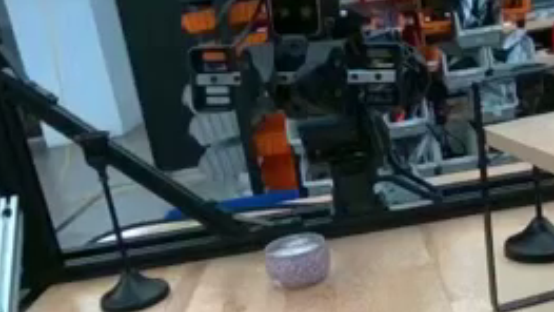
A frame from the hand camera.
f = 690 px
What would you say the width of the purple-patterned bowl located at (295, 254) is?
5.9 centimetres
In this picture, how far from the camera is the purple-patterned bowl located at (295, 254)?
63.2 centimetres
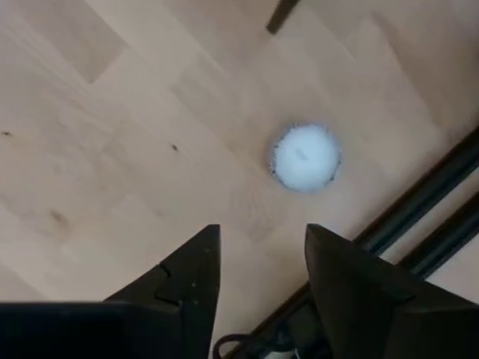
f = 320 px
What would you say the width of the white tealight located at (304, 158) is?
5.9 centimetres
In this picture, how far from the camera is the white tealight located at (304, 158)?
27.8 centimetres
